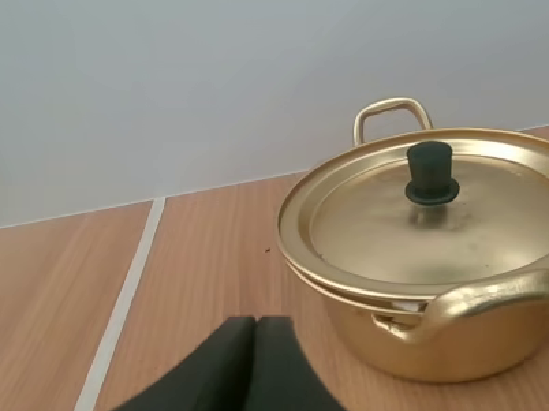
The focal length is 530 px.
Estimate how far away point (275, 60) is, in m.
0.45
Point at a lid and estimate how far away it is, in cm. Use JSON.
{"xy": [402, 220], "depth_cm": 26.6}
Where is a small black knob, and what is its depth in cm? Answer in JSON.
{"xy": [432, 187], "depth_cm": 27.0}
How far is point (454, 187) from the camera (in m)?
0.28
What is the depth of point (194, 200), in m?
0.49
